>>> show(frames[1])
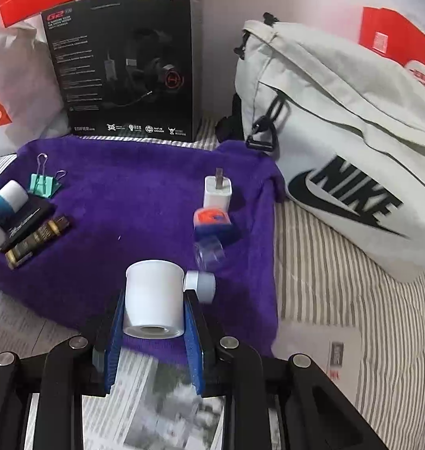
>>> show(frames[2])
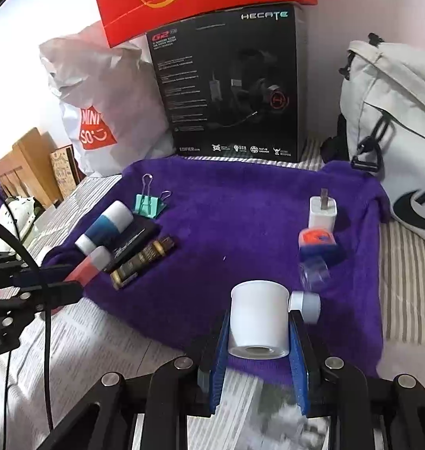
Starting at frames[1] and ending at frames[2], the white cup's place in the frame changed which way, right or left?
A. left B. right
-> B.
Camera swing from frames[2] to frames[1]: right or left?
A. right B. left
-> A.
